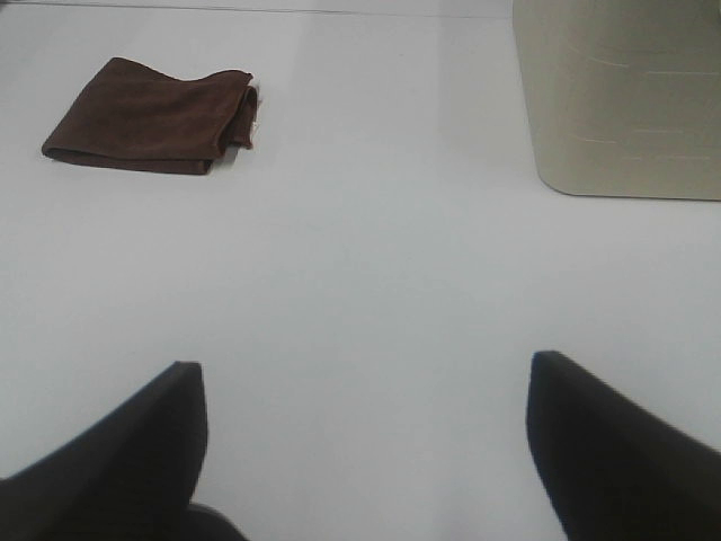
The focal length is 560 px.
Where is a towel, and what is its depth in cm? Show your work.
Position in the image: (152, 115)
Opposite edges: (68, 108), (253, 128)
Apparent size = sqrt((253 - 68)^2 + (128 - 108)^2) = 186 px
Real size ≈ 17.2 cm
Distance from the camera = focal length * real size / apparent size = 560 * 17.2 / 186 = 51.8 cm
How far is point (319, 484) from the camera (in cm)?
33.6
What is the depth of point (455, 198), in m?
0.479
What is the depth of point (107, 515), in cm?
7.7
